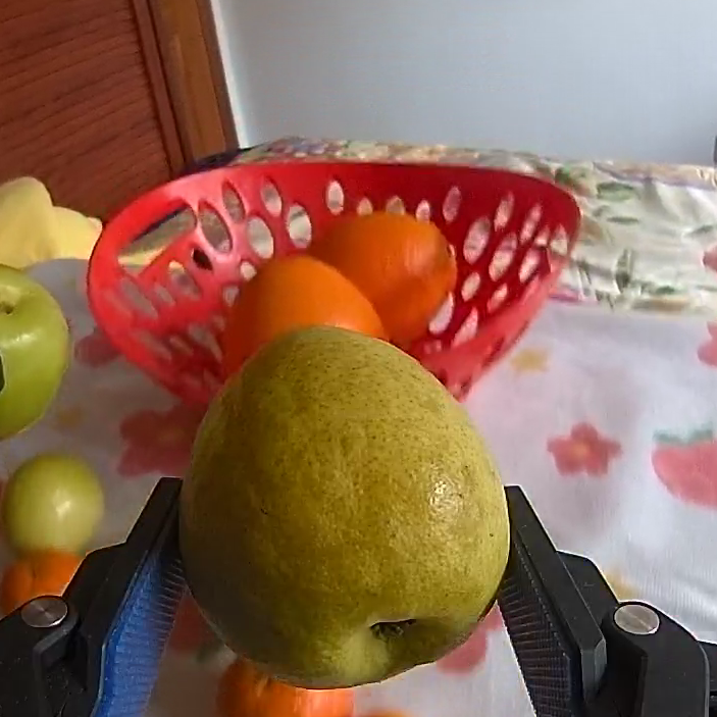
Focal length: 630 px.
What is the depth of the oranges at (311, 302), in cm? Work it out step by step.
Real size ~ 6.2 cm
Edges: (226, 323), (360, 291)
Size in the image = sqrt((360 - 226)**2 + (323 - 291)**2) = 138 px
Depth = focal length * real size / size in the image = 630 * 6.2 / 138 = 28.3 cm
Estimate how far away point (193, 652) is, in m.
0.23
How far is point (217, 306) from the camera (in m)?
0.37
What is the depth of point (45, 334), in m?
0.15
